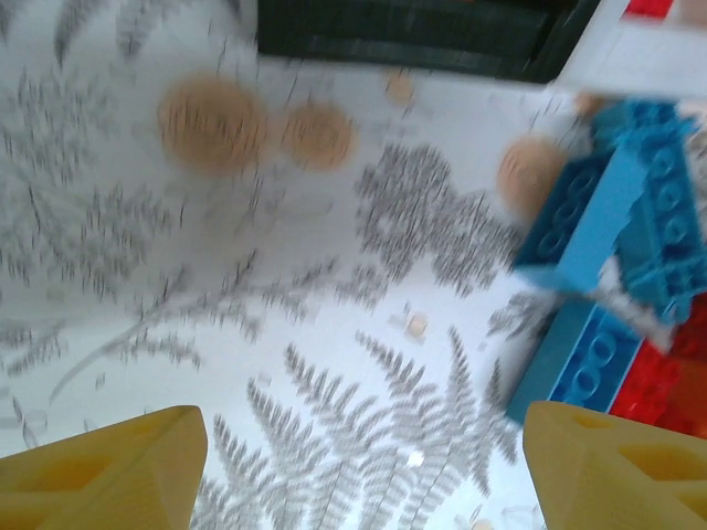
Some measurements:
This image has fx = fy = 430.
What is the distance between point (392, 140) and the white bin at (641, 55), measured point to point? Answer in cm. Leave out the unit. 10.7
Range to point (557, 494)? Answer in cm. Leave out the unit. 8.0
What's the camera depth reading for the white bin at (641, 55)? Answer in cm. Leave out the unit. 17.6
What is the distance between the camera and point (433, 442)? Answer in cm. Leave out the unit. 18.8
